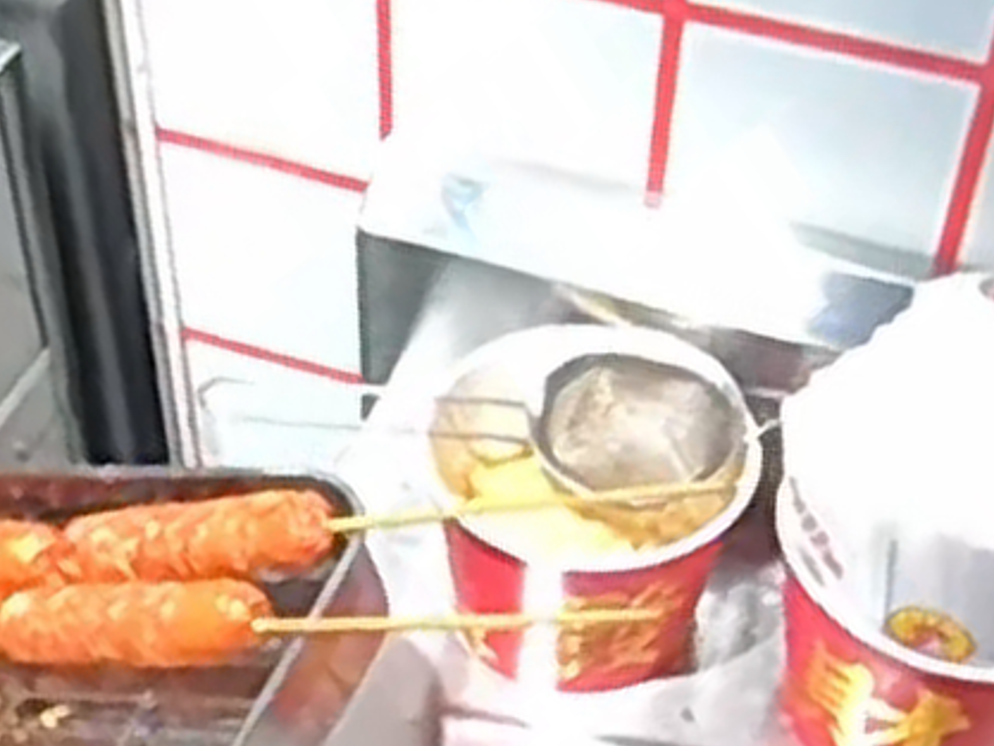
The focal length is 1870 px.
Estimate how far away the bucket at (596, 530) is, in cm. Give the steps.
Edge pixels: (589, 325), (589, 694)
Physical span ≈ 15.3 cm
Apparent span = 694 - 325 = 369 px
Distance from the camera = focal length * physical span / apparent span = 1870 * 15.3 / 369 = 77.5 cm
